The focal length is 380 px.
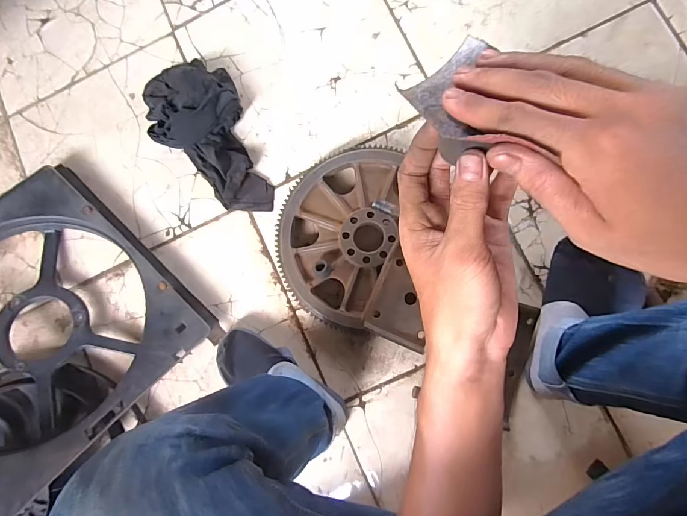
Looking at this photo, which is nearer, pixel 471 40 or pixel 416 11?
pixel 471 40

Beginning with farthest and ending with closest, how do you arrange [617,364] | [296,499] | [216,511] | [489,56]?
[617,364], [296,499], [216,511], [489,56]

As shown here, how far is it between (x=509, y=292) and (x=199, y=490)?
0.747ft

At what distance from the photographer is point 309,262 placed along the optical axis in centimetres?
66.7

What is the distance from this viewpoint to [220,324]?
703mm

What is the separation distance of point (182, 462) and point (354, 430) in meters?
0.46

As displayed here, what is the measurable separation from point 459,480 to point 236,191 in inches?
23.63

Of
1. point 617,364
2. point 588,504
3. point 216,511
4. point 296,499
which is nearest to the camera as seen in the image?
point 216,511

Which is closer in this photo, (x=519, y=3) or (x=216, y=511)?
(x=216, y=511)

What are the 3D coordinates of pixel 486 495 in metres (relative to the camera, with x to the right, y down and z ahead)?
(0.094, 0.156, 0.252)

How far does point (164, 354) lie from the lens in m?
0.66

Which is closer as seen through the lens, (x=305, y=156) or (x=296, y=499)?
(x=296, y=499)

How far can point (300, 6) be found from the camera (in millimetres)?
750

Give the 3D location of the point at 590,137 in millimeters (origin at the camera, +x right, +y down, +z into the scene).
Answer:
(101, -49, 156)

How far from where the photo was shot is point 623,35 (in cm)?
66.7

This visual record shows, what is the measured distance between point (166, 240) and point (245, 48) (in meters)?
0.41

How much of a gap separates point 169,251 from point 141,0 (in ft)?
1.76

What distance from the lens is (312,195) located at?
0.67 meters

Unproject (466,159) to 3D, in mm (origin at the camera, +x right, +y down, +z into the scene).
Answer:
(65, -52, 204)

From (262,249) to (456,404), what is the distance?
0.53 metres

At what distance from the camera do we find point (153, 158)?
0.77 metres

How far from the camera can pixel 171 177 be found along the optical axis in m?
0.76

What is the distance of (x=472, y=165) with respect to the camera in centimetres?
20.4
